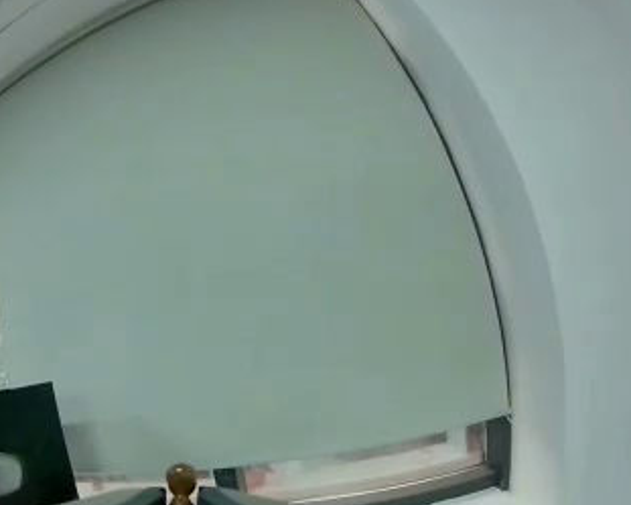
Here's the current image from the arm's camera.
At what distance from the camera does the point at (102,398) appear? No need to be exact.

Roughly 0.73 m.

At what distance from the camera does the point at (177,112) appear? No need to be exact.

Roughly 0.96 m.

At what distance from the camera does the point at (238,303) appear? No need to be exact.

Roughly 0.83 m.

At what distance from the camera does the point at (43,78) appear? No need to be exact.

Roughly 1.01 m.

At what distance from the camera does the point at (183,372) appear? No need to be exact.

Roughly 0.77 m.

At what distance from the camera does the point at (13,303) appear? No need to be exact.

Roughly 0.77 m.

